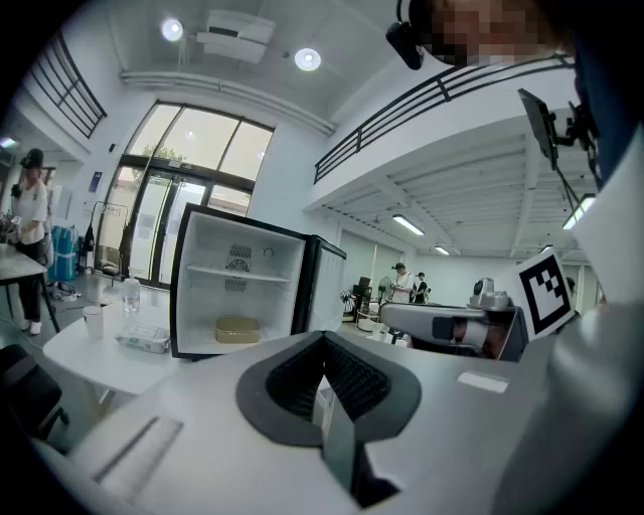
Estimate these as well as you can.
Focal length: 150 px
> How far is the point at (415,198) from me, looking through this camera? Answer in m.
Roughly 2.368 meters
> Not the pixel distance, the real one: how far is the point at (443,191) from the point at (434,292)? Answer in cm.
Roughly 397.8 centimeters
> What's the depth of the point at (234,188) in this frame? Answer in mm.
Roughly 2900 millimeters
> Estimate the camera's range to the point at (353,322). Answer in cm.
Roughly 386.0 centimeters
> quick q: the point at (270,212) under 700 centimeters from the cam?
Yes
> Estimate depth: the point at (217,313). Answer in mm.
Roughly 538 millimeters
